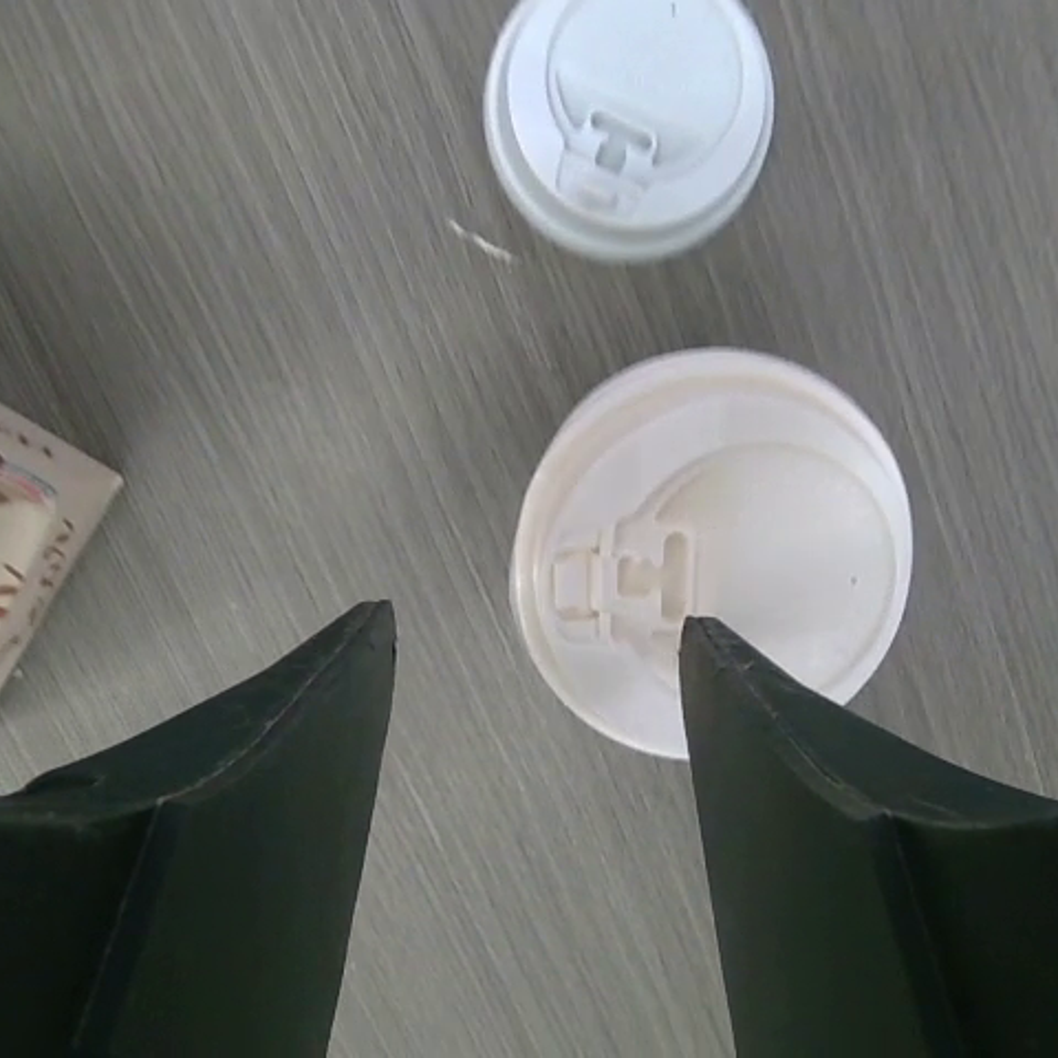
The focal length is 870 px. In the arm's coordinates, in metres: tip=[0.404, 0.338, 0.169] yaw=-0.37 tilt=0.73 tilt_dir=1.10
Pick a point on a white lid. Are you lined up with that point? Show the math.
White lid: at (627, 109)
Where the gripper would land if lowered vertically: (523, 594)
Gap right in the image ≈ 0.035 m
Gap up in the image ≈ 0.125 m
Image right, in the arm's axes = (cos(yaw), sin(yaw)) = (cos(-0.37), sin(-0.37)) = (0.932, -0.362)
Image up, in the arm's axes = (-sin(yaw), cos(yaw)) = (0.362, 0.932)
Move = gap right × image right + gap up × image up = 0.035 × (0.932, -0.362) + 0.125 × (0.362, 0.932) = (0.078, 0.104) m
Goal = tip + move = (0.404, 0.338) + (0.078, 0.104) = (0.482, 0.442) m
Distance to move = √(0.078² + 0.104²) = 0.130 m
Lined up (within 0.02 m)? 0.130 ≥ 0.02, so no
